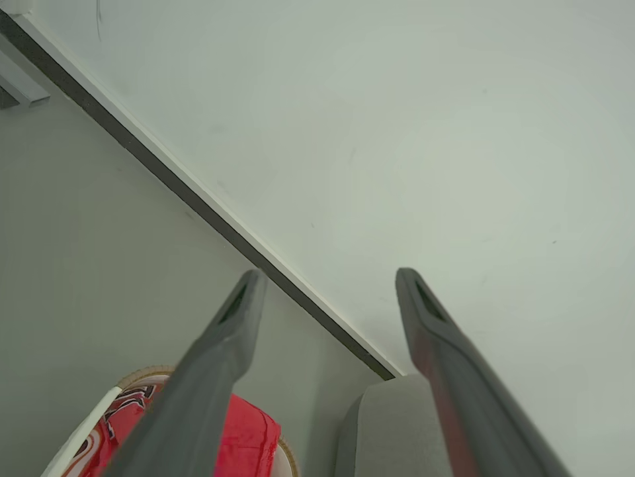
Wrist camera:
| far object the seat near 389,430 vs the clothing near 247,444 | The seat |
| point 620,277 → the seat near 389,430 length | 61.1 centimetres |
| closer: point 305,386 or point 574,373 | Point 305,386 |
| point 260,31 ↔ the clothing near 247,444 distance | 62.5 centimetres |
